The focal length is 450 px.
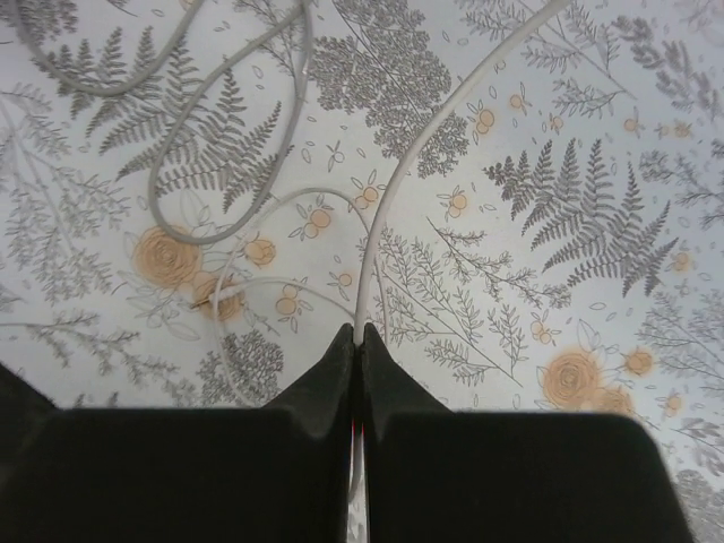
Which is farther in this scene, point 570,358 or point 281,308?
point 570,358

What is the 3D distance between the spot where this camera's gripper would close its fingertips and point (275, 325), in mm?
152

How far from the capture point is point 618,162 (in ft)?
1.038

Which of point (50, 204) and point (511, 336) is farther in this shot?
point (511, 336)

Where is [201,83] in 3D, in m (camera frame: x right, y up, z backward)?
(-0.099, 0.120, -0.273)

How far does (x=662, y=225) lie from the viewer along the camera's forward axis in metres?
0.324

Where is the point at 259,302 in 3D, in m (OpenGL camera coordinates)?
(-0.066, -0.017, -0.287)

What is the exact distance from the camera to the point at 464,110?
0.980ft

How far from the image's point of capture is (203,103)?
0.275m

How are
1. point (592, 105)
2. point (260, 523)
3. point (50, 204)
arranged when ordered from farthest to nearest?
point (592, 105) > point (50, 204) > point (260, 523)

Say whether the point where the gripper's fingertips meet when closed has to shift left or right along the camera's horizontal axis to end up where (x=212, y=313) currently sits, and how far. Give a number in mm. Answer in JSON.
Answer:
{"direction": "left", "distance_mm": 95}

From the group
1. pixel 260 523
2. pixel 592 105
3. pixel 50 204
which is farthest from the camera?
pixel 592 105

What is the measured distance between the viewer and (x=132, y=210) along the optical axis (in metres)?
0.273

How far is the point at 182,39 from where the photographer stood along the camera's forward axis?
0.891 feet

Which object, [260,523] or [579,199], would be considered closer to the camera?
[260,523]

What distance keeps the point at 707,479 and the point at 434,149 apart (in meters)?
0.331

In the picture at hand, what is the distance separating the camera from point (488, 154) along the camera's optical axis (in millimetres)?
303

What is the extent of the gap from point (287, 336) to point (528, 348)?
16.9 cm

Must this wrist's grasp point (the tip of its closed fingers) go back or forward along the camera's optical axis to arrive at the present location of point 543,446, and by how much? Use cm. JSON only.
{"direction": "back", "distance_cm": 11.7}

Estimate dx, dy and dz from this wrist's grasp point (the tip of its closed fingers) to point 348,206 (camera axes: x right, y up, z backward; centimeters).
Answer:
(-0.7, 6.5, -14.3)

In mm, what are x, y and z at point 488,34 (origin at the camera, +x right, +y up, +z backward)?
(85, 164, -298)

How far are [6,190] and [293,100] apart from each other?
0.181m

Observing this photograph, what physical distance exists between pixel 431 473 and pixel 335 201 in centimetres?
26.8

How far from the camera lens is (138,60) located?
269 millimetres

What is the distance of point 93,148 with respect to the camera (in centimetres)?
26.8

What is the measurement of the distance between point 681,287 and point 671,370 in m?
0.063

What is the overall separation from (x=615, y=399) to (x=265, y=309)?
264 mm
